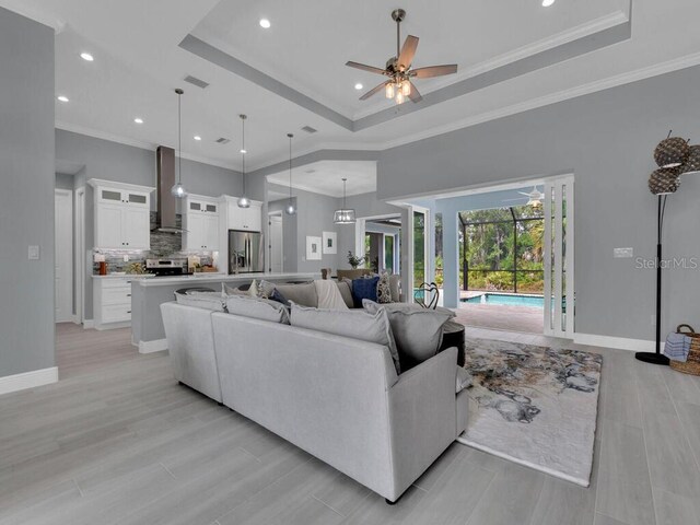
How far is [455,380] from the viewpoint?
199cm

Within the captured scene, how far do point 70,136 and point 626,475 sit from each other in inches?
316

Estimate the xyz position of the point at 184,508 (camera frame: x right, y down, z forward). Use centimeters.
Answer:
(-78, 115, 154)

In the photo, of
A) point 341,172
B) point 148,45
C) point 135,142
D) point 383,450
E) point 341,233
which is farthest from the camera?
point 341,233

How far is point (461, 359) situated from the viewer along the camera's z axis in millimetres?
2990

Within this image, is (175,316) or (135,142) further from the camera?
(135,142)

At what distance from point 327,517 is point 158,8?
406cm

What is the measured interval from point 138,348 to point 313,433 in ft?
11.9

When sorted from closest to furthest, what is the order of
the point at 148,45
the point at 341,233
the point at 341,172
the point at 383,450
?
the point at 383,450 < the point at 148,45 < the point at 341,172 < the point at 341,233

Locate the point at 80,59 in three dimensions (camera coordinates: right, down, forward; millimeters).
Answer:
(-3128, -2354, 3820)

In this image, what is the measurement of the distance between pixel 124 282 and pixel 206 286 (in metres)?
2.28

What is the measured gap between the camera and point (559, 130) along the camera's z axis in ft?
14.8

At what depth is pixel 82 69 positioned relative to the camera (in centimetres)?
402

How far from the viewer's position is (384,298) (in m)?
5.00

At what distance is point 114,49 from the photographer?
139 inches

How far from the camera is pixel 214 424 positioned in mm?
2326

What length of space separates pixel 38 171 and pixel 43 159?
122 mm

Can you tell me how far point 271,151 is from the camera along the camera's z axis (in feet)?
22.7

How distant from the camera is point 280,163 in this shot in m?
7.30

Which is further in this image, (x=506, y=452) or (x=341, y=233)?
(x=341, y=233)

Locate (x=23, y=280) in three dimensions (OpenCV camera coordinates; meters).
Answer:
(-2.98, 0.16, 3.01)

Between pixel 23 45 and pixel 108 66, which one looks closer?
pixel 23 45

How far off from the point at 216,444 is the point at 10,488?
975 mm
